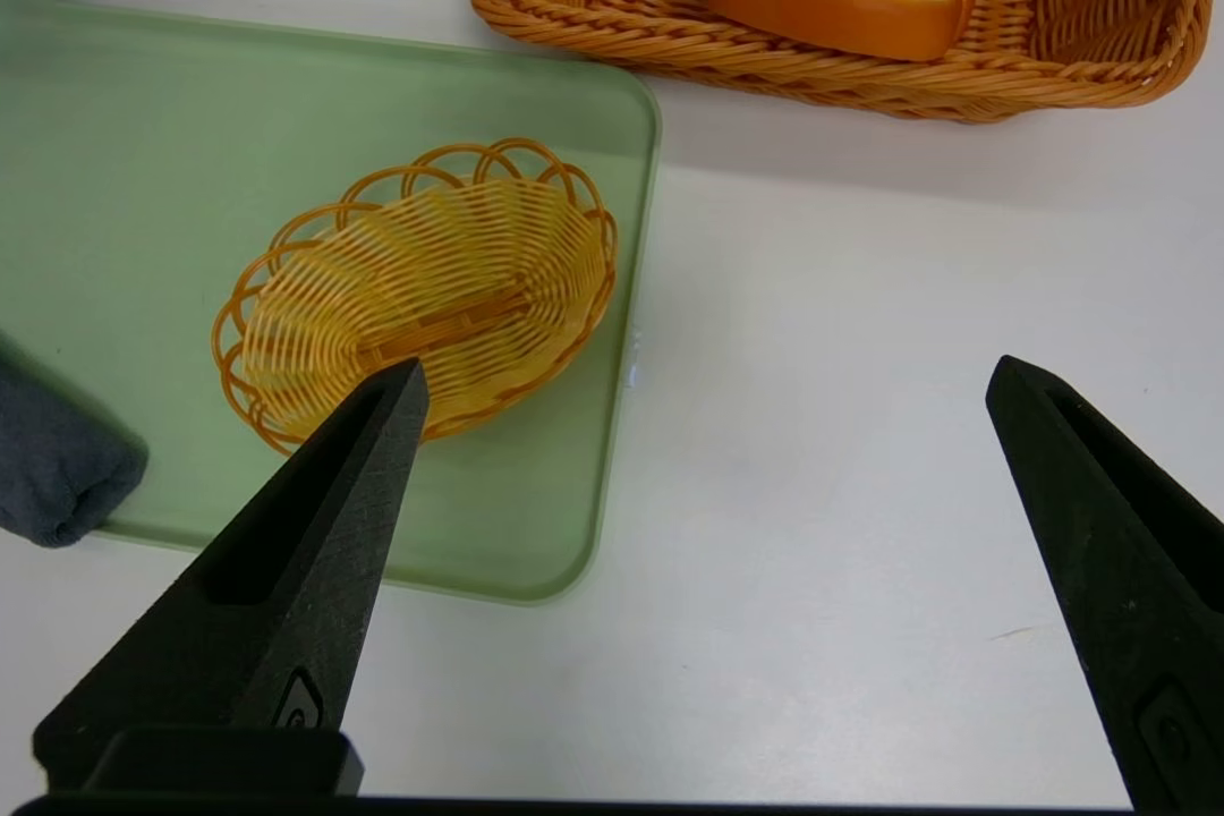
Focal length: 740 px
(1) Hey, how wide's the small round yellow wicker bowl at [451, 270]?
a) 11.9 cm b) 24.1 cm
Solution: a
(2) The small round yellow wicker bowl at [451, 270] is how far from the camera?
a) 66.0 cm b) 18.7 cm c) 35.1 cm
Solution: c
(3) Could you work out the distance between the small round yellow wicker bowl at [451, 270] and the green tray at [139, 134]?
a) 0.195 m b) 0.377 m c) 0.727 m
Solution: a
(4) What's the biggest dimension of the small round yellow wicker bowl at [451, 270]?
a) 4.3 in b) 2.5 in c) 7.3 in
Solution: c
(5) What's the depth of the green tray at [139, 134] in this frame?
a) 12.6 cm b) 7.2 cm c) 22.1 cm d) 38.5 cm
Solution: d
